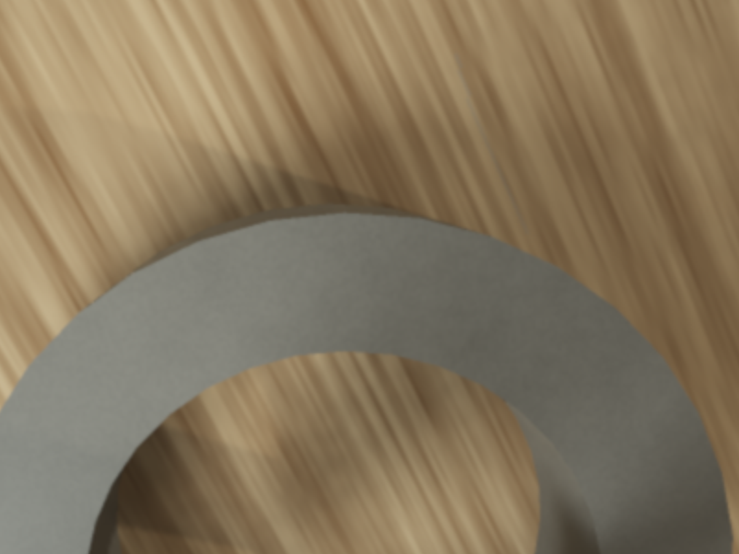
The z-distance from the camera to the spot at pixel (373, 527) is 13.0 cm.
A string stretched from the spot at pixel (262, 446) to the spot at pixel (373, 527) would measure 2.5 cm.
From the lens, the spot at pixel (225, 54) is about 11.4 cm away.
